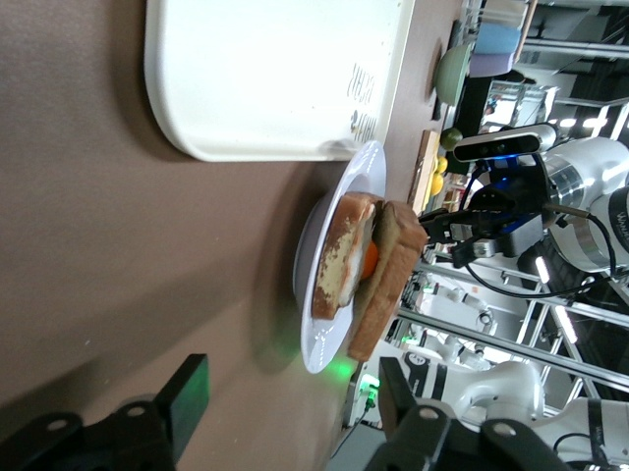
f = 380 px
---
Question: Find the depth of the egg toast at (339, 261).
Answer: 279 millimetres

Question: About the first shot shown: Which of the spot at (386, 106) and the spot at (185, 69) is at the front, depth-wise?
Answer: The spot at (185, 69)

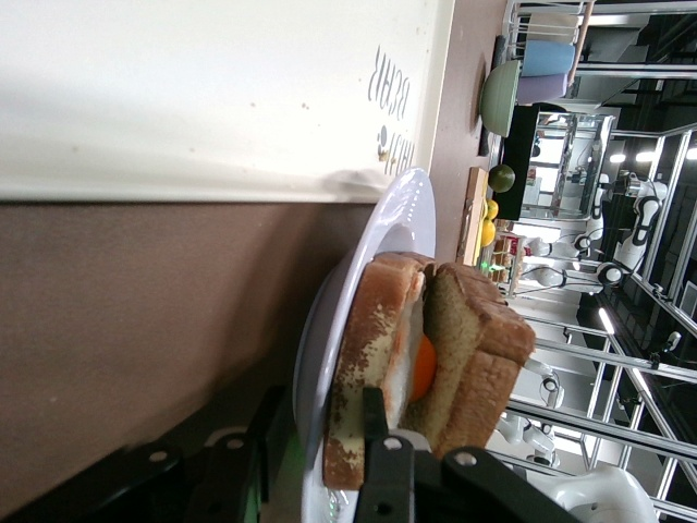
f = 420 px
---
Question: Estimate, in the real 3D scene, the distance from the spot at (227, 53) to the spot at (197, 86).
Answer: 16 millimetres

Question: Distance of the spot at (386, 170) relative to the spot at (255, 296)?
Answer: 157 millimetres

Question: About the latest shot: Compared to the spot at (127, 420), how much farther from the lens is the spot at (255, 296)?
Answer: 49 millimetres

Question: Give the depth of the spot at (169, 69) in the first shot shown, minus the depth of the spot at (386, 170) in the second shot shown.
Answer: -143 millimetres

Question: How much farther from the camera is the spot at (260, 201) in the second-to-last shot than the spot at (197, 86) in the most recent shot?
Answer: 128 millimetres

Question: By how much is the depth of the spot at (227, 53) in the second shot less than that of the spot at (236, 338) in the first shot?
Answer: 133 millimetres

